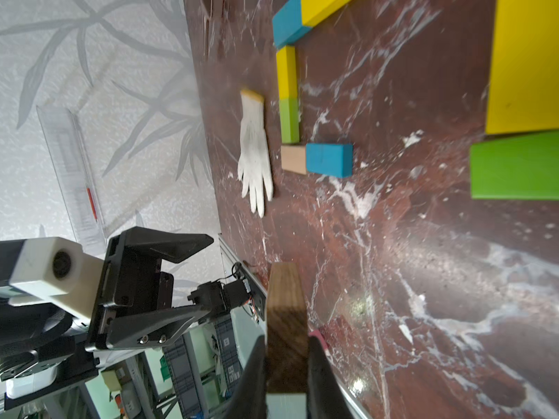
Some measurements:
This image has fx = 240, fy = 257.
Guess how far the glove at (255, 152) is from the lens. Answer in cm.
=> 41.5 cm
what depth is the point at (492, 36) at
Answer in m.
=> 0.125 m
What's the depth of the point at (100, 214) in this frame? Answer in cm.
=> 72.8 cm
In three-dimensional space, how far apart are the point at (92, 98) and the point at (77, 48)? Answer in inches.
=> 4.5 in
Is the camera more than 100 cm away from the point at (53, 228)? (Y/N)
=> N
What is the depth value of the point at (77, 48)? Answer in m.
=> 0.628 m
